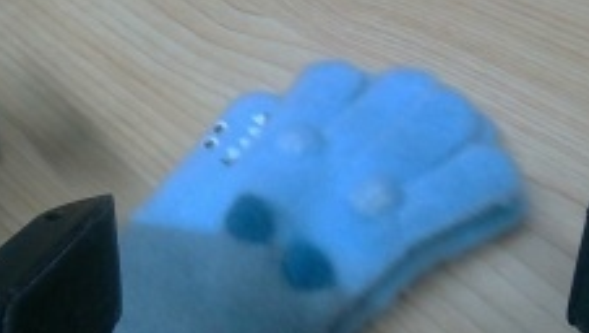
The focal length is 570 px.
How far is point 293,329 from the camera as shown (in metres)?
0.140

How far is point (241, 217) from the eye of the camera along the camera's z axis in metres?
0.155

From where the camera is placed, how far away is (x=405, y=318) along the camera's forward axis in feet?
0.500

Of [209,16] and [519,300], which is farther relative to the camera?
[209,16]

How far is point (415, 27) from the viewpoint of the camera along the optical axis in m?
0.206

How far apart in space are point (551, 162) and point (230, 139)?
0.096 m

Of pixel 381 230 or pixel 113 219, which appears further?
pixel 381 230

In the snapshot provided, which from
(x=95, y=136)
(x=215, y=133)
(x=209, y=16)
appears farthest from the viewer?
(x=209, y=16)

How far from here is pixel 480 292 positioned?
0.499 feet

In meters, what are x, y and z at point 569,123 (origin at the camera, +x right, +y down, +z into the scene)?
(0.083, -0.013, 0.174)

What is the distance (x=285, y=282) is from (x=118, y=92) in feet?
0.373

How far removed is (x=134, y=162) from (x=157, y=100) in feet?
0.089

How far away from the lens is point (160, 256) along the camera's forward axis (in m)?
0.150

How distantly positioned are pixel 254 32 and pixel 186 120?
0.045 meters

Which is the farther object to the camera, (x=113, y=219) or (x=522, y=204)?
(x=522, y=204)

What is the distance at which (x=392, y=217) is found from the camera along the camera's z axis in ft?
0.509

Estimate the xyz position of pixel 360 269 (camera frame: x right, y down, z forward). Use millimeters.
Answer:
(18, 28, 150)

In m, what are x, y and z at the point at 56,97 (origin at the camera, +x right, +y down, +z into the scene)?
(-0.094, -0.027, 0.224)

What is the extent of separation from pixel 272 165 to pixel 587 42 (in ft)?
0.366

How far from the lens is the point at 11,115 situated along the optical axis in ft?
0.732

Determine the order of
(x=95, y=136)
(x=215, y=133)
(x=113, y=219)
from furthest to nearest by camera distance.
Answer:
(x=95, y=136) → (x=215, y=133) → (x=113, y=219)

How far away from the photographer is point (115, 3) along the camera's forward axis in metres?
0.246

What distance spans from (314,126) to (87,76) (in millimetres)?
105
